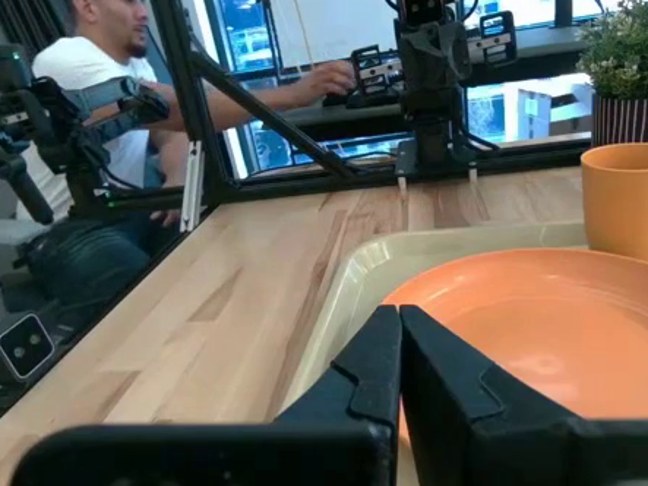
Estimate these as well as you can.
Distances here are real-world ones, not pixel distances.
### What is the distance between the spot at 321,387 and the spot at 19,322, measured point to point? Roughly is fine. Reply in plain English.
The distance from the spot at 321,387 to the spot at 19,322 is 44cm.

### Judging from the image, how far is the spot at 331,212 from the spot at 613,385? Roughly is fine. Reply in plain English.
The Euclidean distance from the spot at 331,212 to the spot at 613,385 measures 45cm.

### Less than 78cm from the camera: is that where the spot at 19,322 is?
Yes.

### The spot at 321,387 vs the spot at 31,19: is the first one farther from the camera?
No.

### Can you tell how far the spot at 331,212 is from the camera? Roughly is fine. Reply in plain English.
The range from the camera to the spot at 331,212 is 68cm.

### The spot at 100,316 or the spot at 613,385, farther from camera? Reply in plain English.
Of the pair the spot at 100,316 and the spot at 613,385, the one farther out is the spot at 100,316.

